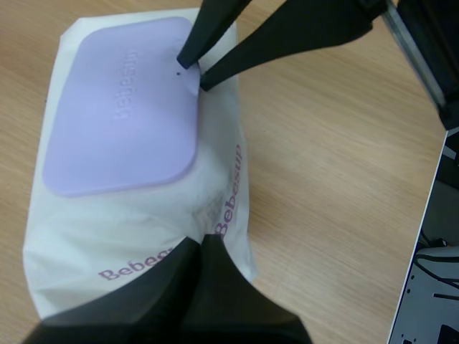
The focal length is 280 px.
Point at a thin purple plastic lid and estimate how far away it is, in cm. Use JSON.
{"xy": [125, 132], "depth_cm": 11.5}
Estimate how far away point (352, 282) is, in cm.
20.4
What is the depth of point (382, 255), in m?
0.212
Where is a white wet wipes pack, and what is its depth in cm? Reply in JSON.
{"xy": [140, 170], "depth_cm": 11.5}
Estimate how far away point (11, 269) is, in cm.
18.6
